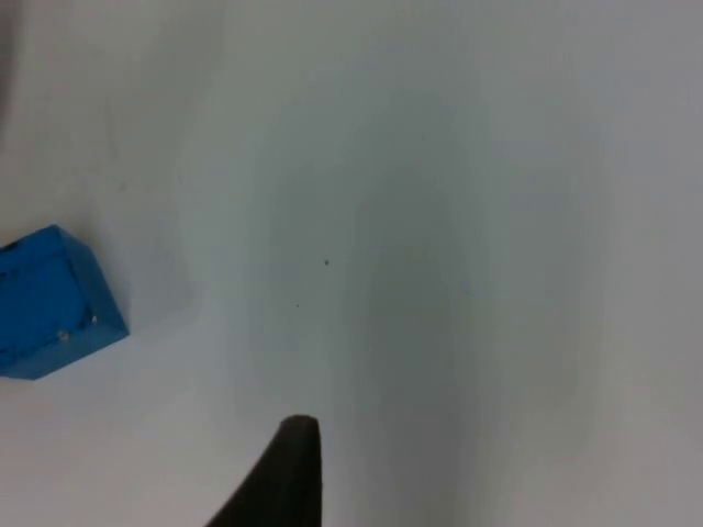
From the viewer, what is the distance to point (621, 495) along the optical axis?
13.05 inches

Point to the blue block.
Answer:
[48, 302]

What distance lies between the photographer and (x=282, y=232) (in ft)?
1.148

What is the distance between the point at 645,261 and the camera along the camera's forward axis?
355 millimetres

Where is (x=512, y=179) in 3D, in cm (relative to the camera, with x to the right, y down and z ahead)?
(8.7, -5.6, 36.0)

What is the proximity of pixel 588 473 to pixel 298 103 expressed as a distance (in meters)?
0.242

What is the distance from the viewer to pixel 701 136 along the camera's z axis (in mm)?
369

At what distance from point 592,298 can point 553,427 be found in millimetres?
70

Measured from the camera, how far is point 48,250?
0.969ft

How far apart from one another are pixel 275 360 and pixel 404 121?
0.147 m

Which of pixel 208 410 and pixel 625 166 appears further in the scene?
pixel 625 166

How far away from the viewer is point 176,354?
33.6 centimetres

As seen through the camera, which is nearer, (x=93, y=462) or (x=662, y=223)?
(x=93, y=462)

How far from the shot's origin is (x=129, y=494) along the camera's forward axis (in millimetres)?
322

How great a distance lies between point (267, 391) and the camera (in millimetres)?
334

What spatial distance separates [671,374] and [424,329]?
0.127m

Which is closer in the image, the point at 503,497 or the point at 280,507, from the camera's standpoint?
the point at 280,507

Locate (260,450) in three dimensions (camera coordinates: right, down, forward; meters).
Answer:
(-0.044, 0.082, 0.329)
